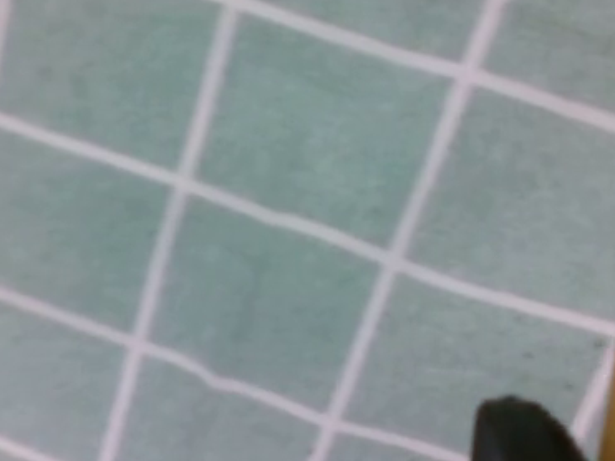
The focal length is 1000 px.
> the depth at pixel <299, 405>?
22.1 centimetres
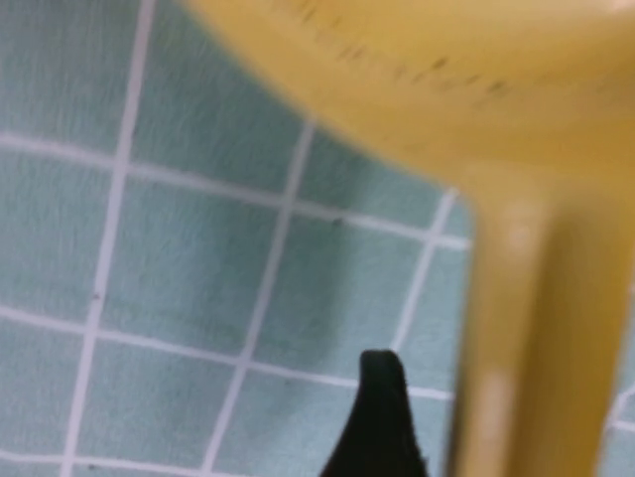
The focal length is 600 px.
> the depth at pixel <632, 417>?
19.6 centimetres
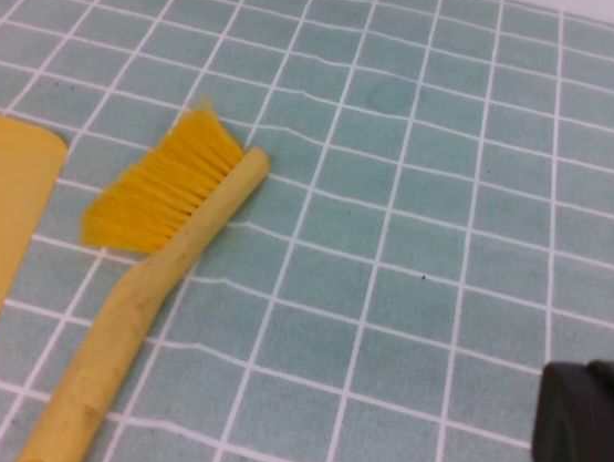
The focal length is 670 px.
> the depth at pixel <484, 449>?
31.6 centimetres
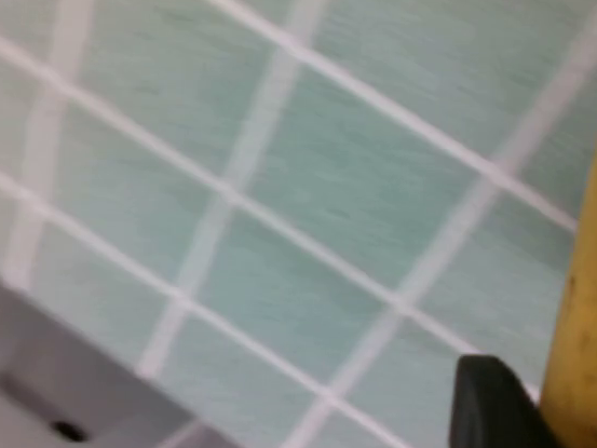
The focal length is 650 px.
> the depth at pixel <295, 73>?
13.9 centimetres
